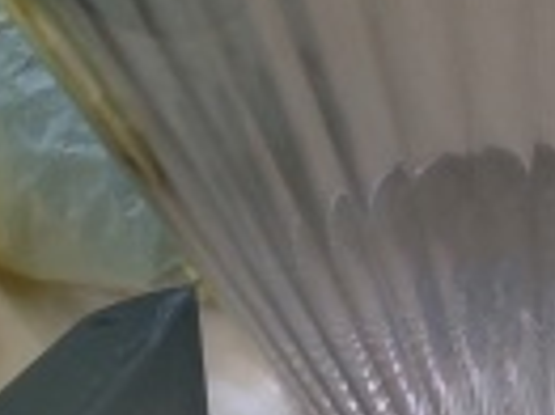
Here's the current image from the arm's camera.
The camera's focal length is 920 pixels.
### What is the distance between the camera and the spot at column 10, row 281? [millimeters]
I'd estimate 446 millimeters.

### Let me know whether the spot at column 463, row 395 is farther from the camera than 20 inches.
nope

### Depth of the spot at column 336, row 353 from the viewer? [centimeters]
The camera is 25.3 centimeters from the spot at column 336, row 353.

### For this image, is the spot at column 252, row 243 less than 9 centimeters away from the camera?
nope

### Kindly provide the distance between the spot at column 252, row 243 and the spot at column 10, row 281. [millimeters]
My estimate is 254 millimeters.

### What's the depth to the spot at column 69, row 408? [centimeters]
8.0 centimeters.

